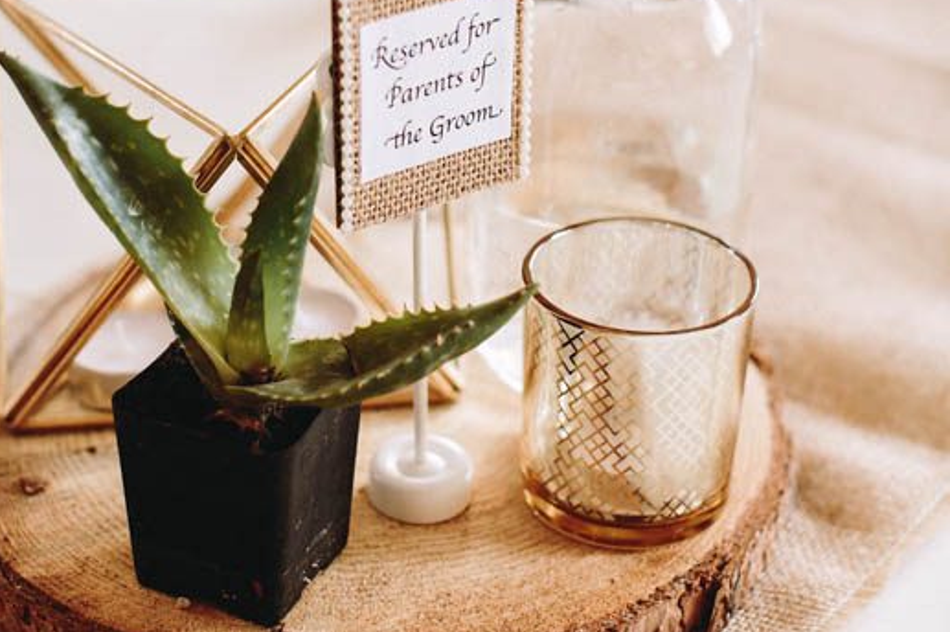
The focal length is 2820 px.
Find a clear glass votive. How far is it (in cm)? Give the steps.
Position in the image: (633, 379)
Edge pixels: (618, 544), (647, 221)
Span in the image = sqrt((647 - 618)**2 + (544 - 221)**2) = 324 px
True span ~ 10.3 cm
Distance from the camera = focal length * true span / span in the image = 2820 * 10.3 / 324 = 89.6 cm
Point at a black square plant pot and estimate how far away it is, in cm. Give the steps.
Position in the image: (232, 491)
Edge pixels: (118, 392), (324, 568)
Span in the image = sqrt((324 - 118)**2 + (568 - 392)**2) = 271 px
True span ~ 8.2 cm
Distance from the camera = focal length * true span / span in the image = 2820 * 8.2 / 271 = 85.3 cm
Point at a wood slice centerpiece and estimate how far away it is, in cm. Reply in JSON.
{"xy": [364, 610], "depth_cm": 86.8}
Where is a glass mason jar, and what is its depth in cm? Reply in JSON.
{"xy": [629, 46], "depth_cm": 109.7}
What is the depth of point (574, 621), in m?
0.859
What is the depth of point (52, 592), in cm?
87.2
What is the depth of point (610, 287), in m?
0.949
